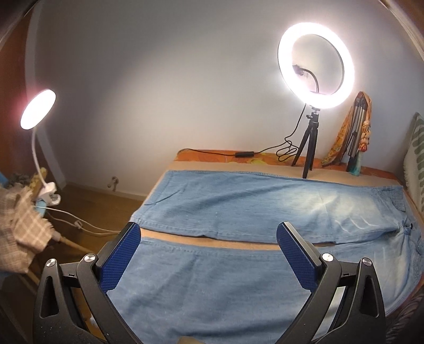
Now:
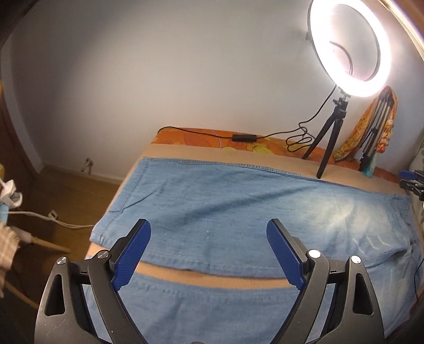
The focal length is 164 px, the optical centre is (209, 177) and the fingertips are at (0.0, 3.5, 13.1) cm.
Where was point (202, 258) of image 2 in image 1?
[212, 228]
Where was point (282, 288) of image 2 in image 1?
[272, 250]
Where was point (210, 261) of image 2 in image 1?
[217, 230]
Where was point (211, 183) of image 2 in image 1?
[219, 184]
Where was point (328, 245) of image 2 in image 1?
[309, 222]
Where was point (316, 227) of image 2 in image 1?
[299, 211]
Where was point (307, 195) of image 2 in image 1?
[292, 190]
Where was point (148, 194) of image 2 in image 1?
[174, 193]
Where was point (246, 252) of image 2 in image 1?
[243, 225]
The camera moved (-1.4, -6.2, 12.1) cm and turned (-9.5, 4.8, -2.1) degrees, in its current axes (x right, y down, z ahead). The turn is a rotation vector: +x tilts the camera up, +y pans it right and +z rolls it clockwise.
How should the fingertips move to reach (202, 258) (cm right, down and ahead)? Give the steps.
In image 1: (212, 228)
Lens distortion: too large to triangulate
Estimated depth ≈ 20.7 cm
Right of the camera ≈ -0.9 cm
Down from the camera ≈ 11.3 cm
From the fingertips = (right, down, depth) - fingertips = (-0.9, 11.3, 20.7) - (0.0, 3.5, 13.1) = (-0.9, 7.8, 7.6) cm
Between the fingers? no
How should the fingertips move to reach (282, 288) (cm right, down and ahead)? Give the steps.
In image 1: (272, 250)
Lens distortion: too large to triangulate
Estimated depth ≈ 17.2 cm
Right of the camera ≈ 10.3 cm
Down from the camera ≈ 15.6 cm
From the fingertips = (right, down, depth) - fingertips = (10.3, 15.6, 17.2) - (0.0, 3.5, 13.1) = (10.3, 12.1, 4.1) cm
Between the fingers? no
